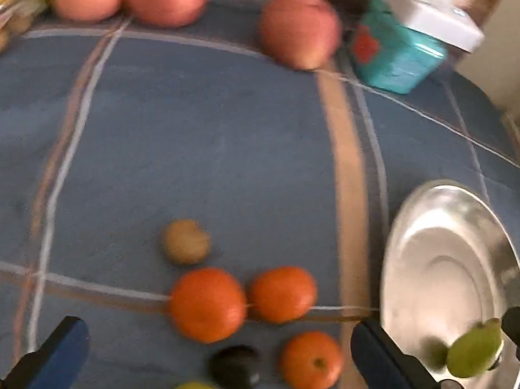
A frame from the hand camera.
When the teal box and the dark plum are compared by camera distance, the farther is the teal box.
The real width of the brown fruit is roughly 2.8 cm.
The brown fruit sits 17.2 cm from the camera.
